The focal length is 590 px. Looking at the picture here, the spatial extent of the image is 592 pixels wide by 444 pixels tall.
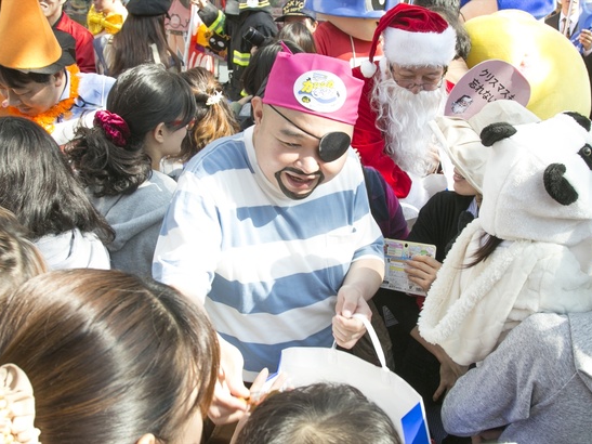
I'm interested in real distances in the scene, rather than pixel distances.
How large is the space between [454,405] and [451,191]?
3.15ft

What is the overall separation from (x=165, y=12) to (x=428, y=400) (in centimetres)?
355

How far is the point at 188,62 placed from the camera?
567 centimetres

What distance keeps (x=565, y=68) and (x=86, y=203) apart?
7.56 feet

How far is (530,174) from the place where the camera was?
141 cm

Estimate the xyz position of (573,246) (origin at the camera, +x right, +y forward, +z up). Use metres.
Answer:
(0.69, 1.48, -0.06)

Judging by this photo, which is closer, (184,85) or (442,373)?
(442,373)

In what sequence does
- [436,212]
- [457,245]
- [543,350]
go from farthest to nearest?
1. [436,212]
2. [457,245]
3. [543,350]

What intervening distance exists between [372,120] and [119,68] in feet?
7.68

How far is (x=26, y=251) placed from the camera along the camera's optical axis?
4.88 ft

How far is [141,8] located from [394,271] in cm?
325

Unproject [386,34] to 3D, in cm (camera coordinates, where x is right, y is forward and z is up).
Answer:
(44, 285, 90)

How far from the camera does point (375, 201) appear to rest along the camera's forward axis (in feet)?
7.08

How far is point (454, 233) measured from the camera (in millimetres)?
2158

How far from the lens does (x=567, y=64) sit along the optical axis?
2888 millimetres

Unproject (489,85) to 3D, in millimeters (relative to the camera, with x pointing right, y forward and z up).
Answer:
(795, 2437, 561)

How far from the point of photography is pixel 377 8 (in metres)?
3.74

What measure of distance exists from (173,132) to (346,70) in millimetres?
1067

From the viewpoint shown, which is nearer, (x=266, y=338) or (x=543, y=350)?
(x=543, y=350)

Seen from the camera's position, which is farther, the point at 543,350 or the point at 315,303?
the point at 315,303

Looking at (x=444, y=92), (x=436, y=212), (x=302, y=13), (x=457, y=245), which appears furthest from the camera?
(x=302, y=13)

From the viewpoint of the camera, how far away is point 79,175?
2200 mm

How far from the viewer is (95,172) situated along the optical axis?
2.19 meters
